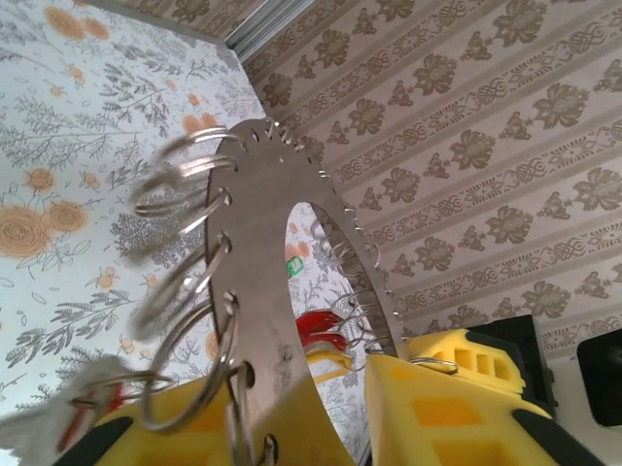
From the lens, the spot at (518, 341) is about 0.22 m away.
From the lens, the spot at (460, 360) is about 0.19 m away.
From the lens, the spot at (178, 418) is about 0.06 m away.
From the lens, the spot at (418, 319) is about 0.74 m away.
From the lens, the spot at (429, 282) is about 0.71 m away.
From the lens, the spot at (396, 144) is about 0.68 m away.
